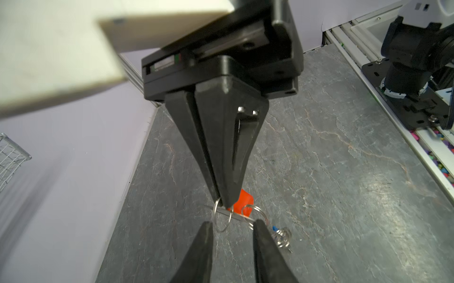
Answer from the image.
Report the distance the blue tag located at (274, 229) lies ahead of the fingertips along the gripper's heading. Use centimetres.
13.2cm more.
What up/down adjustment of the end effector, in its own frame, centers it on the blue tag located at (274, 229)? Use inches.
Go 7.2in down.
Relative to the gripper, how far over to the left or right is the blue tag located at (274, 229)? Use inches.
Maybe 3.4in to the right.
